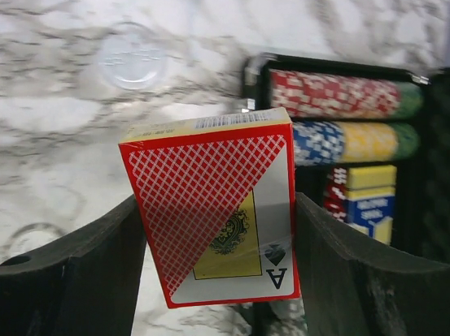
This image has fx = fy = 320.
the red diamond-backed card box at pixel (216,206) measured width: 6 cm
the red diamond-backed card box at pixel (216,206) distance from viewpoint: 13 cm
